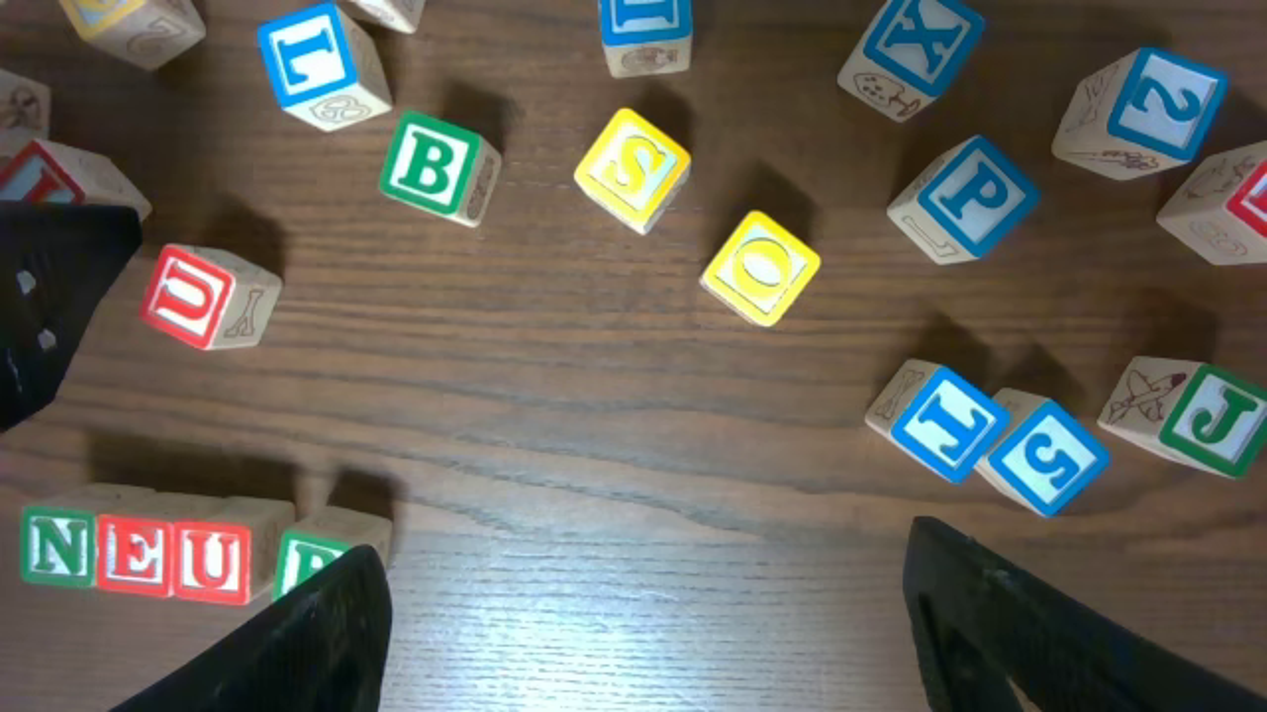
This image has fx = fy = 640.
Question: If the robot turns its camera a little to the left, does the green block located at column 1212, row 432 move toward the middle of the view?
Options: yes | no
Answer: no

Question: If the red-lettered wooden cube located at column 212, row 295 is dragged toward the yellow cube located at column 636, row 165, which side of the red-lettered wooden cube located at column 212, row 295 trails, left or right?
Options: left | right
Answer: left

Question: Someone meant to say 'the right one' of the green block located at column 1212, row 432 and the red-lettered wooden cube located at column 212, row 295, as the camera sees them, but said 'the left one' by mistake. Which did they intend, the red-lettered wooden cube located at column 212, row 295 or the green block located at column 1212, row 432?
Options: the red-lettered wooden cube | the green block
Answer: the green block

